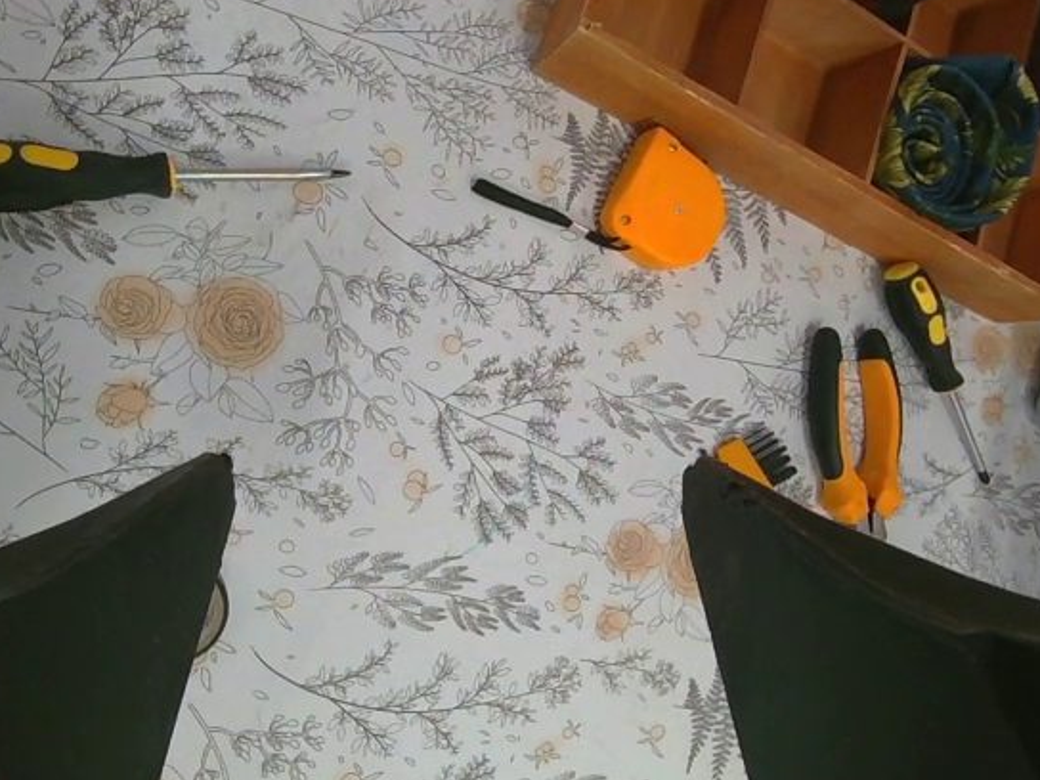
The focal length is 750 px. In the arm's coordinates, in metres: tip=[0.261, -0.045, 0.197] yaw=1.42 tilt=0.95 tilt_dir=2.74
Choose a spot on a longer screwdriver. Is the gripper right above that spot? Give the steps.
Longer screwdriver: pixel (2, 176)
Spot straight below the gripper: (316, 432)
Error right in the picture ~ -0.117 m
Error up in the picture ~ 0.093 m
Picture right, in the arm's axes = (cos(yaw), sin(yaw)) = (cos(1.42), sin(1.42)) = (0.150, 0.989)
Picture up, in the arm's axes = (-sin(yaw), cos(yaw)) = (-0.989, 0.150)
Move = error right * picture right + error up * picture up = -0.117 * (0.150, 0.989) + 0.093 * (-0.989, 0.150) = (-0.110, -0.102) m
New position = tip + move = (0.261, -0.045) + (-0.110, -0.102) = (0.151, -0.147) m
Distance to move = sqrt((-0.110)**2 + (-0.102)**2) = 0.150 m
Lined up (within 0.02 m)? 0.150 >= 0.02, so no
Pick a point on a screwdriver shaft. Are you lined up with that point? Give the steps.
Screwdriver shaft: pixel (951, 396)
Spot straight below the gripper: (316, 432)
Error right in the picture ~ 0.377 m
Error up in the picture ~ 0.018 m
Picture right, in the arm's axes = (cos(yaw), sin(yaw)) = (cos(1.42), sin(1.42)) = (0.150, 0.989)
Picture up, in the arm's axes = (-sin(yaw), cos(yaw)) = (-0.989, 0.150)
Move = error right * picture right + error up * picture up = 0.377 * (0.150, 0.989) + 0.018 * (-0.989, 0.150) = (0.039, 0.376) m
New position = tip + move = (0.261, -0.045) + (0.039, 0.376) = (0.300, 0.331) m
Distance to move = sqrt(0.039**2 + 0.376**2) = 0.378 m
Lined up (within 0.02 m)? 0.378 >= 0.02, so no
